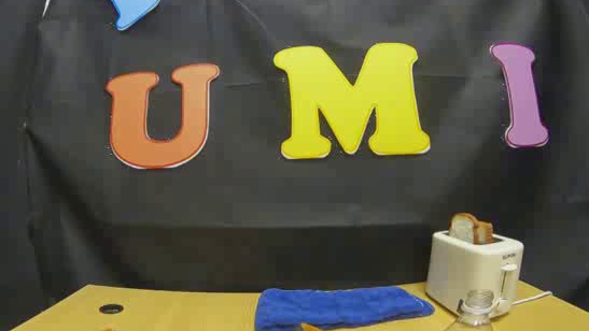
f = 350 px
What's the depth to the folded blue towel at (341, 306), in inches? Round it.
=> 23
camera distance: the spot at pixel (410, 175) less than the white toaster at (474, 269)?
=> no
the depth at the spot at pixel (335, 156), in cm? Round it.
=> 75
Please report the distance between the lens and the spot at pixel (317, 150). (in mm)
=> 760
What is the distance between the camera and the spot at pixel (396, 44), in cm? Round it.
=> 77
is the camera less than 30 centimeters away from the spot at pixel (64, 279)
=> no
